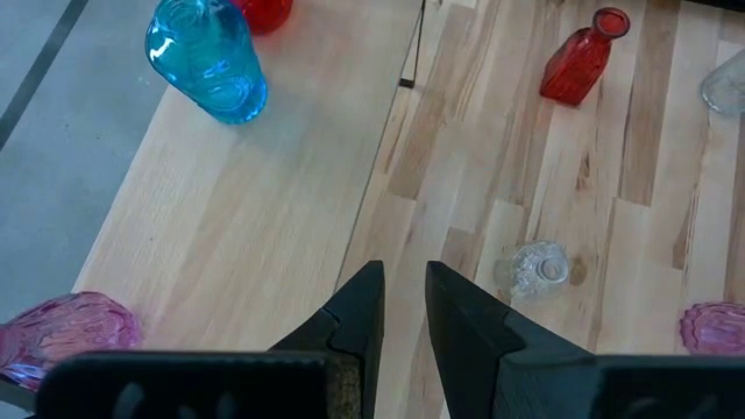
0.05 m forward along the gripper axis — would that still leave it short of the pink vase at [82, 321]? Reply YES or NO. YES
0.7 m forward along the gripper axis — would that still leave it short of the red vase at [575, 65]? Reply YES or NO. NO
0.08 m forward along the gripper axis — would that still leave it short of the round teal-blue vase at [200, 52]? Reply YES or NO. YES
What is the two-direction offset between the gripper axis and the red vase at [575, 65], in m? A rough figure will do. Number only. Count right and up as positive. [+0.22, +0.07]
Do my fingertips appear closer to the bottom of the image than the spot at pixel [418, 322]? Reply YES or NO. NO
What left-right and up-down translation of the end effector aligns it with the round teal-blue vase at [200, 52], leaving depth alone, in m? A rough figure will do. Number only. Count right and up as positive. [-0.12, +0.07]
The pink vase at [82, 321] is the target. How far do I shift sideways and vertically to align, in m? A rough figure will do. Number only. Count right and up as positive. [-0.19, -0.09]
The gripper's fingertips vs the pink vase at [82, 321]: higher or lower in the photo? higher
